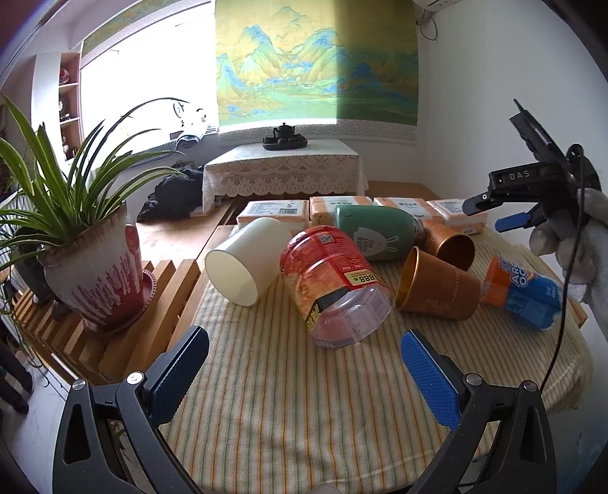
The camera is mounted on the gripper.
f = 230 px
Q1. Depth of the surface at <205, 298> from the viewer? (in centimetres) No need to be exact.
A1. Roughly 27 cm.

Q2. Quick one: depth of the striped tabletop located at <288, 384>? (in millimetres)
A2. Close to 184 mm.

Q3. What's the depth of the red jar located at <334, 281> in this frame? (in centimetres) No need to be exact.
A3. I'd estimate 18 cm.

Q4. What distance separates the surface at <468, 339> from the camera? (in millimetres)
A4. Estimated at 205 mm.

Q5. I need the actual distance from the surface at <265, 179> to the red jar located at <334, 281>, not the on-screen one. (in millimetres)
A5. It comes to 928 mm.

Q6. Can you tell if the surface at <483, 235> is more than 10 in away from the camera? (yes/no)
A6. Yes

